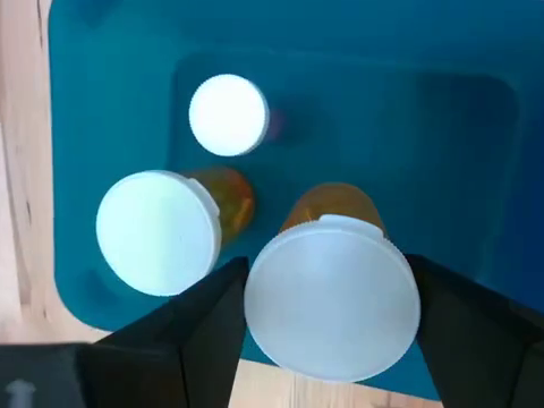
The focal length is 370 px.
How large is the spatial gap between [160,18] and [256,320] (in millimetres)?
118

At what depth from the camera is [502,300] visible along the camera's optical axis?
0.071 m

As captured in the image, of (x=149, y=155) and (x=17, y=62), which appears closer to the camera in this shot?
(x=149, y=155)

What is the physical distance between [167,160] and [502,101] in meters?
0.163

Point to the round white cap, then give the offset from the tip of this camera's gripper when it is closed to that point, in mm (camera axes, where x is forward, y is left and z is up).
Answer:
(263,306), offset (-16, 18, -6)

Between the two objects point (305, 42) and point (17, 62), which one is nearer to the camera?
point (305, 42)

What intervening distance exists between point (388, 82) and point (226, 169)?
8.6 cm

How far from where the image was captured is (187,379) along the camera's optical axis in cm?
6.2

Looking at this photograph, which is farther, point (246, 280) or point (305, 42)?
point (305, 42)

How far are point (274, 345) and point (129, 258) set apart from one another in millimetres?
64

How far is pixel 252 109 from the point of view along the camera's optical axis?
0.390ft

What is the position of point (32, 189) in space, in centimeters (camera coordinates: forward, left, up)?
(22.0, 14.0, 0.8)

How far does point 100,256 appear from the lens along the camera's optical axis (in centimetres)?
15.8

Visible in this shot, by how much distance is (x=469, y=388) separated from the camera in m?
0.070

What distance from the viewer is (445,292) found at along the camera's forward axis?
3.06 inches

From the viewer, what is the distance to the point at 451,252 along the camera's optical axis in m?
0.174

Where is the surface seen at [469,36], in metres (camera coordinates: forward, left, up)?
(0.121, -0.067, 0.057)

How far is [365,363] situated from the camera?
0.298ft
